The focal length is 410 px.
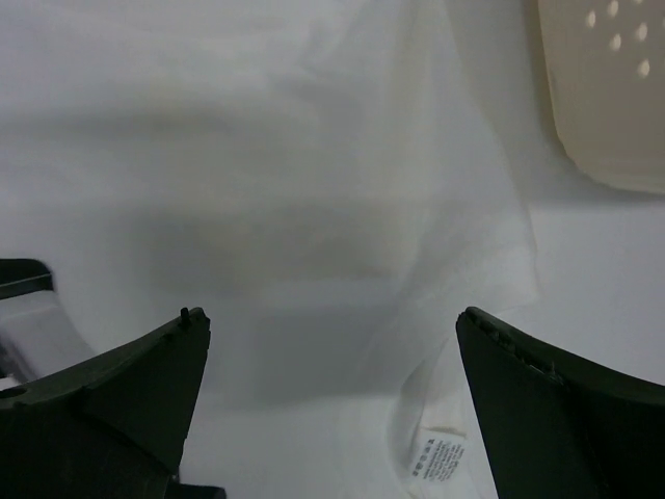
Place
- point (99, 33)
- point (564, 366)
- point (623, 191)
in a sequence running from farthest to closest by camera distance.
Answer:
point (623, 191) → point (99, 33) → point (564, 366)

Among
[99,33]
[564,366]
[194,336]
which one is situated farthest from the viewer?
[99,33]

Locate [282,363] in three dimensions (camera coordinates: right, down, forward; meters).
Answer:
(-0.027, 0.054, 0.198)

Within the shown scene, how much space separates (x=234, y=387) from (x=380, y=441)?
8.1 centimetres

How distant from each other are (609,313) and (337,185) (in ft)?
0.51

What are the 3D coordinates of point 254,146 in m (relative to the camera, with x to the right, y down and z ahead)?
(-0.036, -0.046, 0.176)

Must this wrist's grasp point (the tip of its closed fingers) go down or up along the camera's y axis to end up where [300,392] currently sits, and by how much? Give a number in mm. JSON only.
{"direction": "down", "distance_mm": 46}

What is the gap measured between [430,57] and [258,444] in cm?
20.1

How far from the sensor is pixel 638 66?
131mm

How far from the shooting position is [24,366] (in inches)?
7.33

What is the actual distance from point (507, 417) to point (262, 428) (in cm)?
13.6

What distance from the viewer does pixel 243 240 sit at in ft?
0.60

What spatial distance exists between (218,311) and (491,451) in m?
0.13

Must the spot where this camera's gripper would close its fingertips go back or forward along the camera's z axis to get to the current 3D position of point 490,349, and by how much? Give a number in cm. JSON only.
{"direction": "back", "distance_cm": 3.2}

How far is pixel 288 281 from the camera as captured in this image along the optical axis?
190 millimetres

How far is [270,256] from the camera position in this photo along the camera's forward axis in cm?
18.7

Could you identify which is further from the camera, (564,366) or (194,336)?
(194,336)

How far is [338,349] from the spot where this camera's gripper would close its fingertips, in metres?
0.06

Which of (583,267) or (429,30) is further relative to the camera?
(583,267)

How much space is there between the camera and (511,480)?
10.4 cm

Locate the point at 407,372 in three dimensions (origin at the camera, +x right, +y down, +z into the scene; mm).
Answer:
(35, 60, 205)

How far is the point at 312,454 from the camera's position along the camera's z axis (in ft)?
0.69

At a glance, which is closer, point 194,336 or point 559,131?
point 194,336

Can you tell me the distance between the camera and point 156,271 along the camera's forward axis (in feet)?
0.60

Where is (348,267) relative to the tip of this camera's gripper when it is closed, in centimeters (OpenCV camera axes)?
(0.7, -1.6, 4.3)

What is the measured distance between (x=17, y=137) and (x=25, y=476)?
15.9 cm

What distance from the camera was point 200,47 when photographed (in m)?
0.17
